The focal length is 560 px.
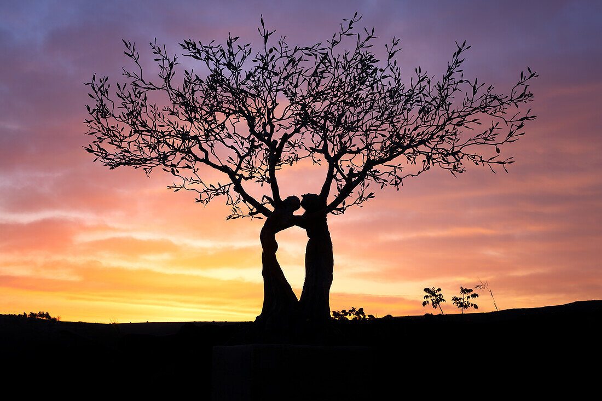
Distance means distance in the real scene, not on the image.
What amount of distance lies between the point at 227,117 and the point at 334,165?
2890mm

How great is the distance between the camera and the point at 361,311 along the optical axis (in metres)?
20.9

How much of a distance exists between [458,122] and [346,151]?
122 inches

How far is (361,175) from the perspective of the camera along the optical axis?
14.1 m

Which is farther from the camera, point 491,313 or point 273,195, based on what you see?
point 491,313

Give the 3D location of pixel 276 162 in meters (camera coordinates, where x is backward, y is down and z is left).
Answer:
(-13.91, -0.94, 0.60)

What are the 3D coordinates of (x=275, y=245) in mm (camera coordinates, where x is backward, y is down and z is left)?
(-13359, 1083, 620)

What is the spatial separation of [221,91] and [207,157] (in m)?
1.68

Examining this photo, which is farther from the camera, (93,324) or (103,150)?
(93,324)

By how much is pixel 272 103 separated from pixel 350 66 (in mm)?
2364

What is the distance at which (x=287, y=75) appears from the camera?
45.3ft

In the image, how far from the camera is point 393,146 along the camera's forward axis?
14.1 m

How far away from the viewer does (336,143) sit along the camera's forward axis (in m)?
14.0

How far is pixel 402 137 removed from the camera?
14180 millimetres

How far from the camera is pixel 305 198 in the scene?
47.3ft

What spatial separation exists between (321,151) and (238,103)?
93.0 inches

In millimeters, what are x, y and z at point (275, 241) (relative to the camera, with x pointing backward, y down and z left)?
(-13375, 980, 620)

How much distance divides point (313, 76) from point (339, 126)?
146cm

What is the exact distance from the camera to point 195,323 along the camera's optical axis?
802 inches

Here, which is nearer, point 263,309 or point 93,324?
point 263,309

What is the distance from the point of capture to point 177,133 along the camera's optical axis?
1389 cm
